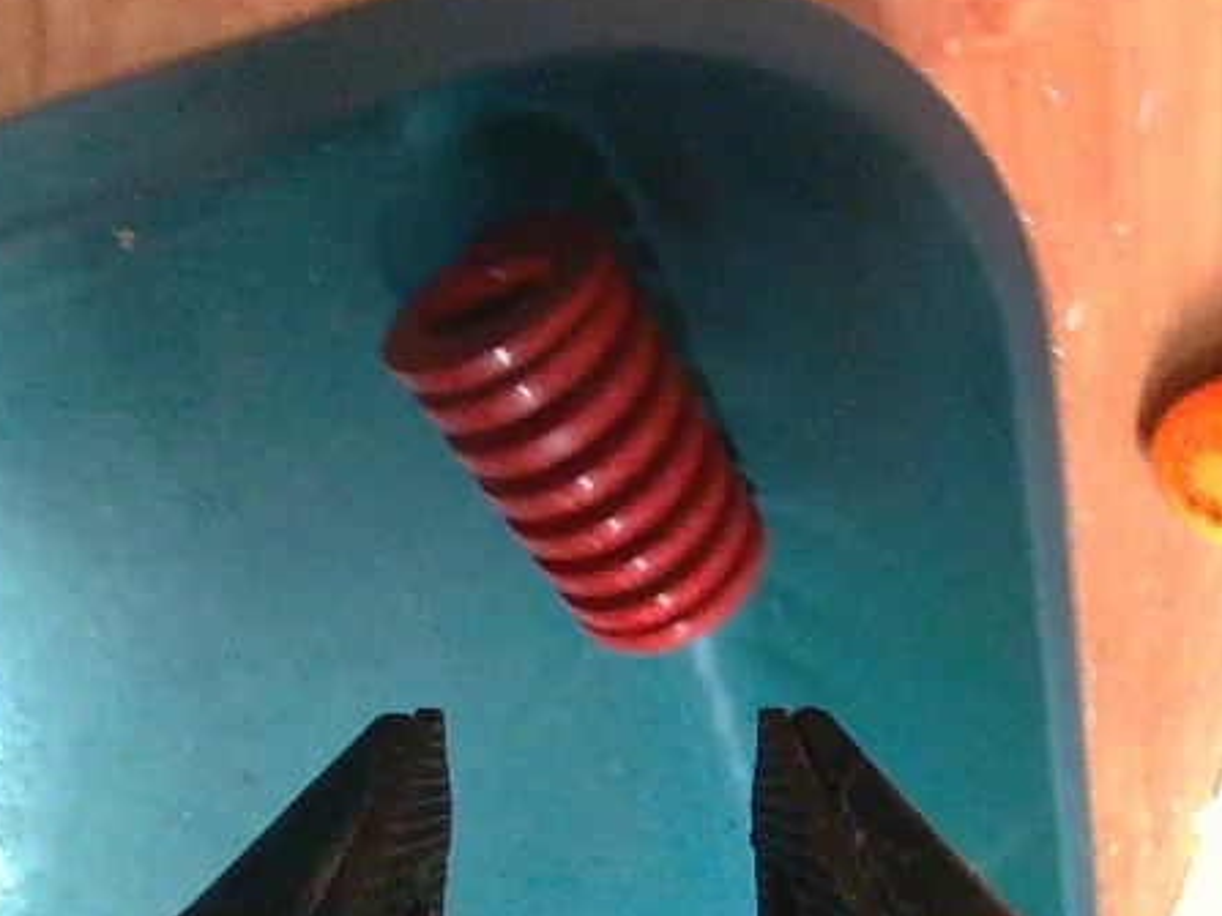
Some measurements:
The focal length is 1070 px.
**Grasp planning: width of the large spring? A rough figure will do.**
3 cm

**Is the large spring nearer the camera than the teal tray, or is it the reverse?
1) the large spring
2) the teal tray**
2)

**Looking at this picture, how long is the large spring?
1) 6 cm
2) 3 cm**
1)

